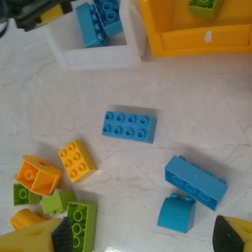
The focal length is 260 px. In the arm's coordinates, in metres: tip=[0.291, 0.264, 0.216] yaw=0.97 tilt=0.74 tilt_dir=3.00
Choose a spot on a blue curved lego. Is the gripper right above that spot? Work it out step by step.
Blue curved lego: at (176, 213)
Spot straight below the gripper: (209, 200)
Offset right in the image ≈ -0.034 m
Offset up in the image ≈ -0.012 m
Image right, in the arm's axes = (cos(yaw), sin(yaw)) = (cos(0.97), sin(0.97)) = (0.565, 0.825)
Image up, in the arm's axes = (-sin(yaw), cos(yaw)) = (-0.825, 0.565)
Move = offset right × image right + offset up × image up = -0.034 × (0.565, 0.825) + (-0.012) × (-0.825, 0.565) = (-0.009, -0.035) m
Target = tip + move = (0.291, 0.264) + (-0.009, -0.035) = (0.282, 0.229) m
Distance to move = √((-0.009)² + (-0.035)²) = 0.036 m
Lined up (within 0.02 m)? 0.036 ≥ 0.02, so no
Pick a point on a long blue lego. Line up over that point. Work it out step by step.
Long blue lego: at (195, 182)
Spot straight below the gripper: (209, 200)
Offset right in the image ≈ -0.011 m
Offset up in the image ≈ 0.019 m
Image right, in the arm's axes = (cos(yaw), sin(yaw)) = (cos(0.97), sin(0.97)) = (0.565, 0.825)
Image up, in the arm's axes = (-sin(yaw), cos(yaw)) = (-0.825, 0.565)
Move = offset right × image right + offset up × image up = -0.011 × (0.565, 0.825) + 0.019 × (-0.825, 0.565) = (-0.022, 0.002) m
Target = tip + move = (0.291, 0.264) + (-0.022, 0.002) = (0.269, 0.266) m
Distance to move = √((-0.022)² + 0.002²) = 0.022 m
Lined up before the move (within 0.02 m)? 0.022 ≥ 0.02, so no
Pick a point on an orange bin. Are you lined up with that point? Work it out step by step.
Orange bin: at (206, 37)
Spot straight below the gripper: (209, 200)
Offset right in the image ≈ 0.010 m
Offset up in the image ≈ 0.167 m
Image right, in the arm's axes = (cos(yaw), sin(yaw)) = (cos(0.97), sin(0.97)) = (0.565, 0.825)
Image up, in the arm's axes = (-sin(yaw), cos(yaw)) = (-0.825, 0.565)
Move = offset right × image right + offset up × image up = 0.010 × (0.565, 0.825) + 0.167 × (-0.825, 0.565) = (-0.132, 0.103) m
Target = tip + move = (0.291, 0.264) + (-0.132, 0.103) = (0.159, 0.367) m
Distance to move = √((-0.132)² + 0.103²) = 0.167 m
Lined up (within 0.02 m)? 0.167 ≥ 0.02, so no
